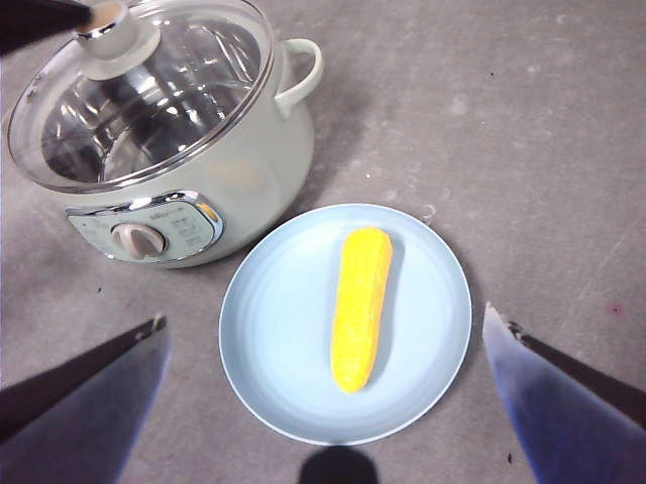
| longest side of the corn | 5.2 inches |
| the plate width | 7.8 inches |
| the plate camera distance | 15.1 inches |
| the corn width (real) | 1.4 inches |
